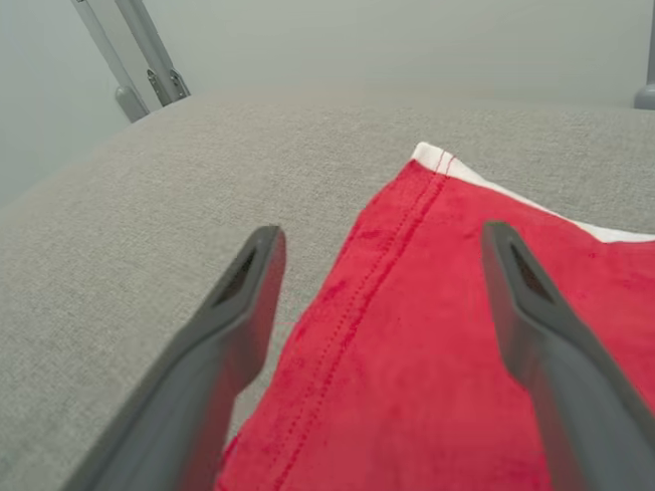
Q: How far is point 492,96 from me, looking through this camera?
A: 69.9 cm
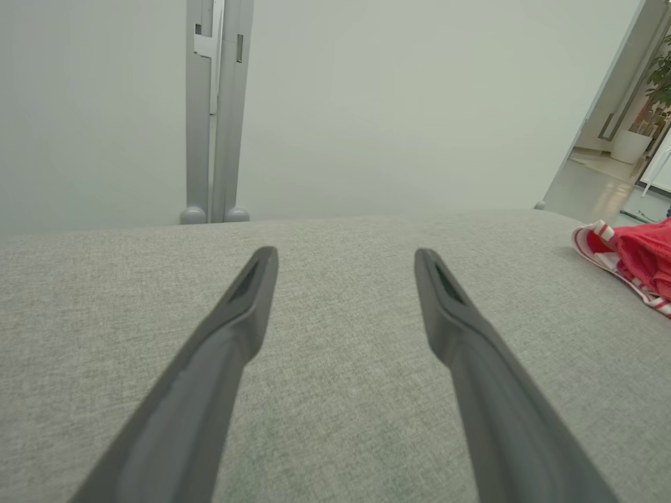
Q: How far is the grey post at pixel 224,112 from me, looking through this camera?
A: 49.8 cm
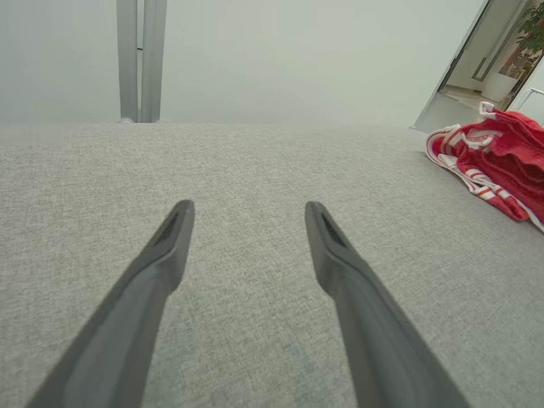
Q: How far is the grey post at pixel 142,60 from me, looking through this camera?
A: 48.5 cm
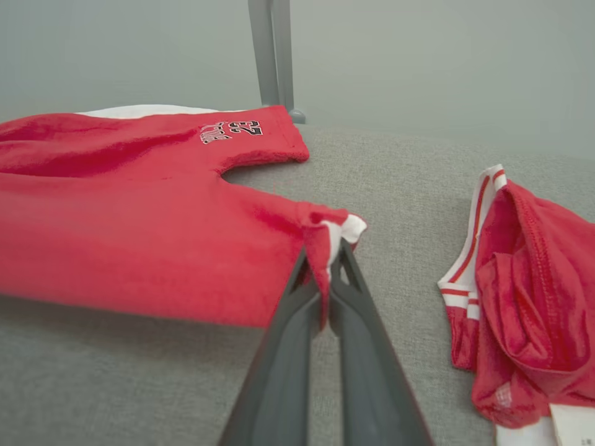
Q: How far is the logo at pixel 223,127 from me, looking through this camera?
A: 32.3 cm
